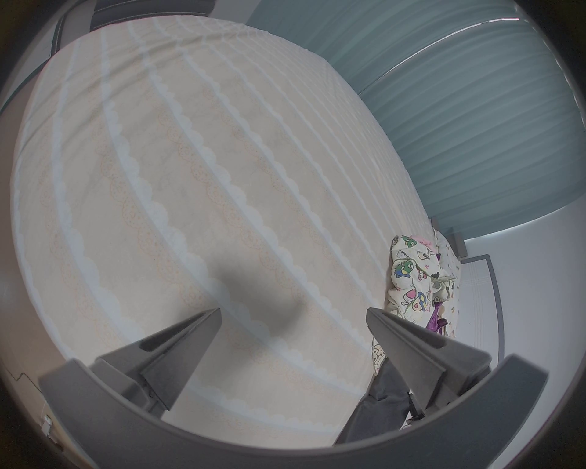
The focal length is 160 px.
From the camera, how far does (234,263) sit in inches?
5.58

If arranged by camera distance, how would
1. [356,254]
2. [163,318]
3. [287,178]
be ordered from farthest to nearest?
[356,254] → [287,178] → [163,318]

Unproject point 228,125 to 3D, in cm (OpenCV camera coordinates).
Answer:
(-8.2, -14.1, 17.3)

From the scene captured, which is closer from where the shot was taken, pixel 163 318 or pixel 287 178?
pixel 163 318

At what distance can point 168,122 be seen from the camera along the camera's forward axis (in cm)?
12.7

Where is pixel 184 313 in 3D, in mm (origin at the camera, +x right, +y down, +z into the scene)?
(-87, 64, 105)

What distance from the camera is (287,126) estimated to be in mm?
242

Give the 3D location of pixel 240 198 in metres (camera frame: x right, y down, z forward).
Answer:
(-0.055, -0.038, 0.162)

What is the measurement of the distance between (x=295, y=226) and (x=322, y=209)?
0.06 meters

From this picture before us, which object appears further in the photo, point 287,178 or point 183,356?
point 287,178

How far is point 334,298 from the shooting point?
20.6cm

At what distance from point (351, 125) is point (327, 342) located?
590 millimetres

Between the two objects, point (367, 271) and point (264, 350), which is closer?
point (264, 350)

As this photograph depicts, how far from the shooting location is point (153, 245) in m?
0.10

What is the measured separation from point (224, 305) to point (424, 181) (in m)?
1.68

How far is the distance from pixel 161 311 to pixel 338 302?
20.7cm

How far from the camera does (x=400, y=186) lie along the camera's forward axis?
0.61 m

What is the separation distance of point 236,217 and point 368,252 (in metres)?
0.25

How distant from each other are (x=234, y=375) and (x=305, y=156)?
11.83 inches

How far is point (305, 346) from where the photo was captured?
6.34 inches

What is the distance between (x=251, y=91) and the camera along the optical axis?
214 mm

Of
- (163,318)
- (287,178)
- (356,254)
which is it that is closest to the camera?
(163,318)

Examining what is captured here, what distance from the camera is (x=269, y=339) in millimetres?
141
